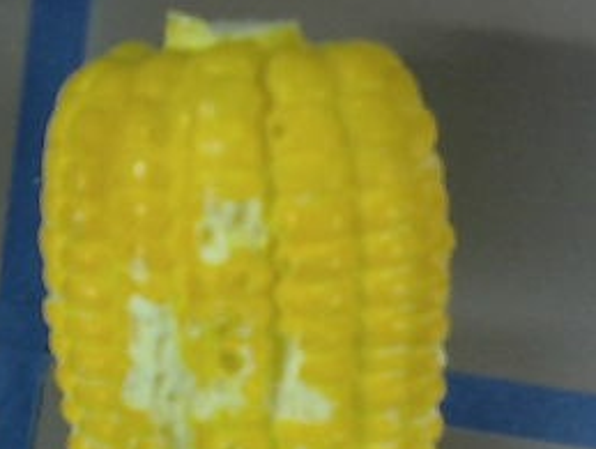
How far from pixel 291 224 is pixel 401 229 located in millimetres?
14

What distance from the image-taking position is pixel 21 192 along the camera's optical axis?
0.18 meters

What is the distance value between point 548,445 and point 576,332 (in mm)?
21

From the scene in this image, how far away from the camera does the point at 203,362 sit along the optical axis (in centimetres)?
12.1

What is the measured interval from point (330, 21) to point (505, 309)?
0.06 metres

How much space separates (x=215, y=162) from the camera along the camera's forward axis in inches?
4.69

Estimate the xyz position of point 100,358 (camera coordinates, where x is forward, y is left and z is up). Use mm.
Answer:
(125, 23, -16)

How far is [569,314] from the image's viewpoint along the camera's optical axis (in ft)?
0.62

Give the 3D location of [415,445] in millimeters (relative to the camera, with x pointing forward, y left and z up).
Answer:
(130, -14, -26)

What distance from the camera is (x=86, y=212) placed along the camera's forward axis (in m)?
0.12

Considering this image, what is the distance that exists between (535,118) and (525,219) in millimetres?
17

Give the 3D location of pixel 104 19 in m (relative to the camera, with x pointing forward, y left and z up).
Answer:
(0.174, 0.032, 0.034)

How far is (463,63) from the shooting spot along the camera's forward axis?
0.593ft

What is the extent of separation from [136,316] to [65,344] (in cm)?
1.2

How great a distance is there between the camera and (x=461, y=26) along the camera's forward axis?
0.589 feet

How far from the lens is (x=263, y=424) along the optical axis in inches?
4.83

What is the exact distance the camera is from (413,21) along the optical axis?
7.03 inches

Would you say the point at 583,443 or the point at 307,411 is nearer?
the point at 307,411

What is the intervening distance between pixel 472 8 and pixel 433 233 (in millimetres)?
63

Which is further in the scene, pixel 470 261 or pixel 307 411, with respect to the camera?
pixel 470 261
